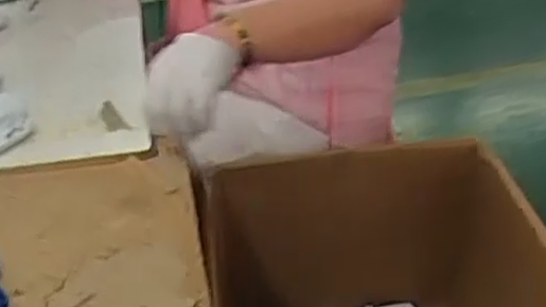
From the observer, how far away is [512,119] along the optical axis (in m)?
1.907

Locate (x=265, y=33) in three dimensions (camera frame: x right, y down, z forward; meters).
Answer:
(-0.009, -0.125, 0.758)

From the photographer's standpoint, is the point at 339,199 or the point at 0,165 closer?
the point at 0,165

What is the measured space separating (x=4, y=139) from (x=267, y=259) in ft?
1.228

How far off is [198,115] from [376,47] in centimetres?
31.8

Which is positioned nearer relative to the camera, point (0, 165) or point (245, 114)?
point (0, 165)

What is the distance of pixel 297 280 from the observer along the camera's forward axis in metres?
0.979

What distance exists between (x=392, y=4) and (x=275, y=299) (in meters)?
0.414

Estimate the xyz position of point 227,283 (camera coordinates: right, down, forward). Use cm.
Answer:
(-6.1, 17.2, 94.9)

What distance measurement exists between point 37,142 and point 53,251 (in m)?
0.186

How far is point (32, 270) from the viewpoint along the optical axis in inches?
23.68

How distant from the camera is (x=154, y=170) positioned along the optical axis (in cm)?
72.5

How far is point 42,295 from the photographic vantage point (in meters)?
0.581

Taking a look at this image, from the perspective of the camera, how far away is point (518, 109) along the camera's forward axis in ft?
6.340

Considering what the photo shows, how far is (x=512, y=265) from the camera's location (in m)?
0.918

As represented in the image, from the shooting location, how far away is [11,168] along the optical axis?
0.734m

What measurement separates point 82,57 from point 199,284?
432 mm

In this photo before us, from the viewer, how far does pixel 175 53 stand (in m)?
0.758

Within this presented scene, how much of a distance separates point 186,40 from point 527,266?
0.502 meters

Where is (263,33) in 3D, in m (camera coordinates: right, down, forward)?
(-0.012, -0.124, 0.756)

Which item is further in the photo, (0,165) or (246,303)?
(246,303)
